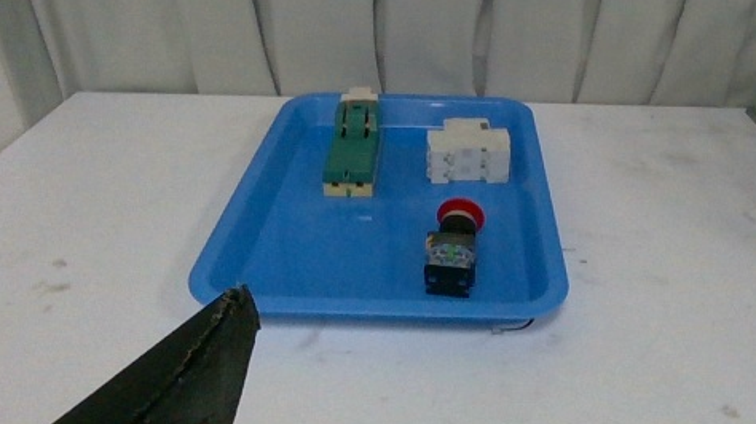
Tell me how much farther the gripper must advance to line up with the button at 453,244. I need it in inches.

I'd say 11.6 in.

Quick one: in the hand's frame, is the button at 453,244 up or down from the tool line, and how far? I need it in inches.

Move the gripper 8.5 in down.

